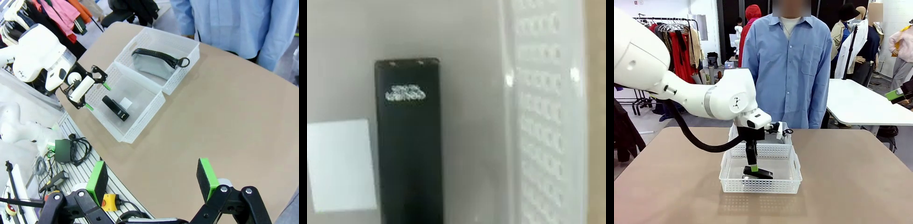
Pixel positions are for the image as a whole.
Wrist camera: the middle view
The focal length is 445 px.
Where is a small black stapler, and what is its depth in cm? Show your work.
Location: (410, 184)
Edges: (378, 185), (443, 183)
Size in the image = sqrt((443 - 378)**2 + (185 - 183)**2) = 65 px
Physical size ~ 2.9 cm
Depth = focal length * physical size / size in the image = 445 * 2.9 / 65 = 19.9 cm
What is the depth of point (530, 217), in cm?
22.1
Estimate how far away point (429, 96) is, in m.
0.19
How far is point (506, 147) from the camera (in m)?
0.23
